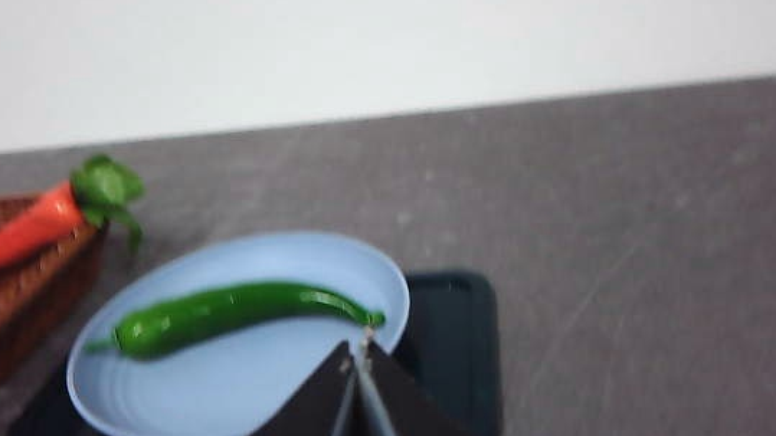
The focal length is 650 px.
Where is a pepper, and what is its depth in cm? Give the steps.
Pixel: (151, 331)
Opposite edges: (113, 332), (351, 299)
Apparent size = sqrt((351 - 113)^2 + (332 - 299)^2) = 240 px
Real size ≈ 14.4 cm
Distance from the camera = focal length * real size / apparent size = 650 * 14.4 / 240 = 39.0 cm
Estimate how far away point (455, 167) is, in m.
0.601
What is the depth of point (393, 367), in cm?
11.6
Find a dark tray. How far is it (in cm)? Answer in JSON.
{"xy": [449, 346], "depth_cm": 37.7}
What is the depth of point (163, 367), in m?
0.394
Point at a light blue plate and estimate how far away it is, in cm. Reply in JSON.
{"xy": [199, 399], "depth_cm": 36.5}
